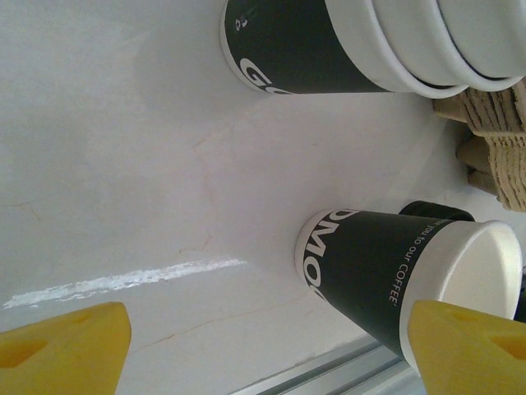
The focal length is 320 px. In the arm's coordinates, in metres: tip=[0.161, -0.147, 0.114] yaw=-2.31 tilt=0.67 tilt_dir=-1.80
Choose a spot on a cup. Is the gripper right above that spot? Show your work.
Cup: pixel (371, 263)
Spot straight below the gripper: (163, 240)
Offset right in the image: about 0.088 m
Offset up in the image: about -0.012 m
Image right, in the arm's axes = (cos(yaw), sin(yaw)) = (cos(-2.31), sin(-2.31)) = (-0.674, -0.739)
Image up, in the arm's axes = (-sin(yaw), cos(yaw)) = (0.739, -0.674)
Move = offset right * image right + offset up * image up = 0.088 * (-0.674, -0.739) + (-0.012) * (0.739, -0.674) = (-0.068, -0.057) m
Target = tip + move = (0.161, -0.147) + (-0.068, -0.057) = (0.093, -0.204) m
Length of the move = sqrt((-0.068)^2 + (-0.057)^2) = 0.089 m
Lined up (within 0.02 m)? 0.089 >= 0.02, so no
